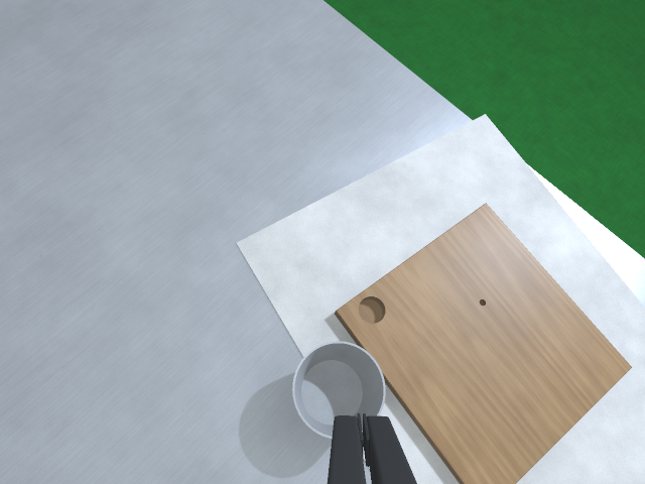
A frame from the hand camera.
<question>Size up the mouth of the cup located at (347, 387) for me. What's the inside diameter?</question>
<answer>6 cm</answer>
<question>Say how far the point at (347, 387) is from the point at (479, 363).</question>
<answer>10 cm</answer>
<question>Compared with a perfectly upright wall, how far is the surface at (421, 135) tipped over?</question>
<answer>90 deg</answer>
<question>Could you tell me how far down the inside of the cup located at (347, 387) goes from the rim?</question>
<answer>4 cm</answer>
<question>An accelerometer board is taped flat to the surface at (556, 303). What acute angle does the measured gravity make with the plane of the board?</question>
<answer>90 deg</answer>
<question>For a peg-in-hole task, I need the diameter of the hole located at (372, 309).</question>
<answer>2 cm</answer>
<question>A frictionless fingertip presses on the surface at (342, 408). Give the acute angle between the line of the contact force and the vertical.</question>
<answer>0 deg</answer>
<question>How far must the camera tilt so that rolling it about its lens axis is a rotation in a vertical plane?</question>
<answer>68 deg</answer>
